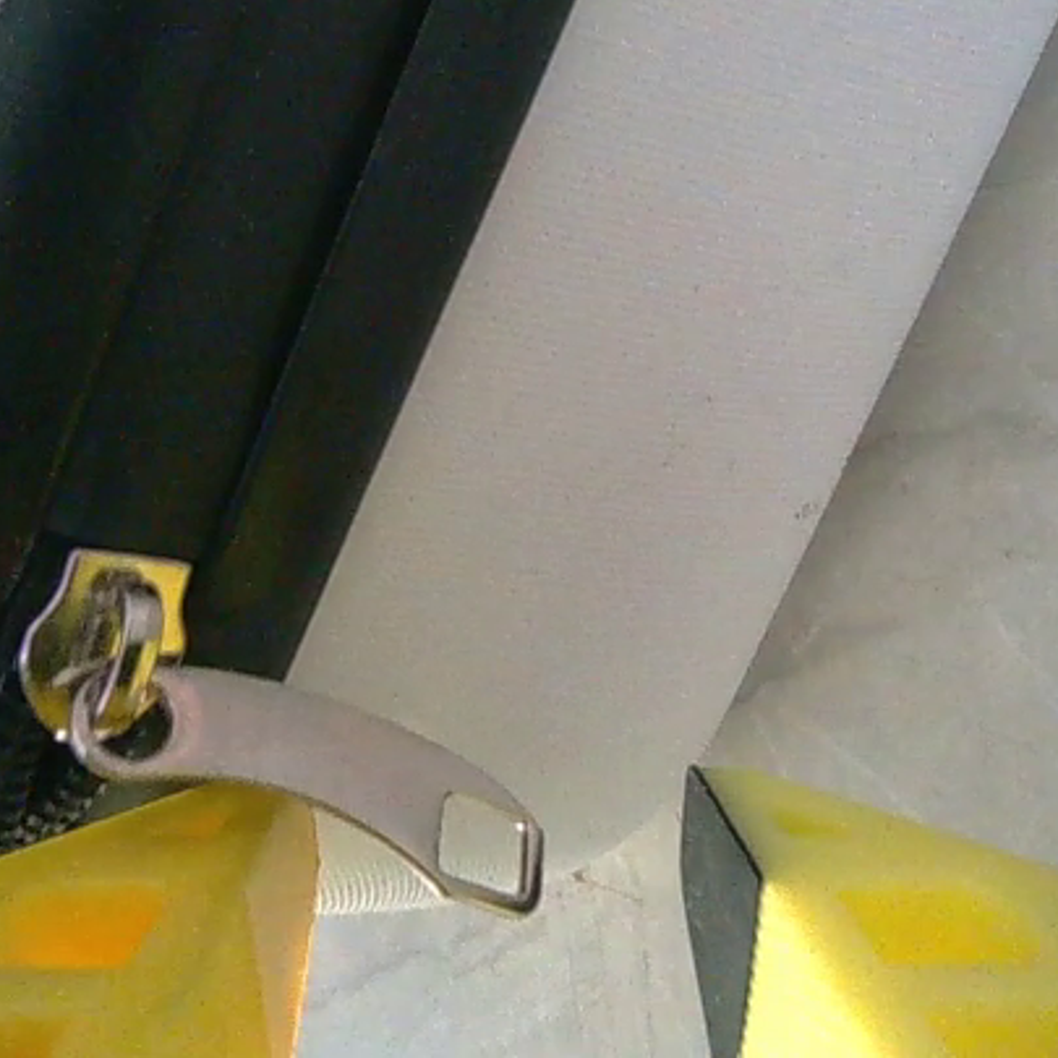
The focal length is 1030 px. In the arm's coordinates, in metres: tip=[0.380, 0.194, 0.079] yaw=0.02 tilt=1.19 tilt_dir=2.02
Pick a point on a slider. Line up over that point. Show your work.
Slider: at (100, 641)
Going straight down, the gripper lands at: (500, 821)
Offset right in the picture ~ -0.001 m
Offset up in the picture ~ 0.008 m
Picture right, in the arm's axes = (cos(yaw), sin(yaw)) = (cos(0.02), sin(0.02)) = (1.000, 0.020)
Picture up, in the arm's axes = (-sin(yaw), cos(yaw)) = (-0.020, 1.000)
Move = offset right * picture right + offset up * picture up = -0.001 * (1.000, 0.020) + 0.008 * (-0.020, 1.000) = (-0.001, 0.008) m
Target = tip + move = (0.380, 0.194) + (-0.001, 0.008) = (0.379, 0.202) m
Length of the move = sqrt((-0.001)**2 + 0.008**2) = 0.008 m
Lined up to begin with (within 0.02 m)? 0.008 < 0.02, so yes
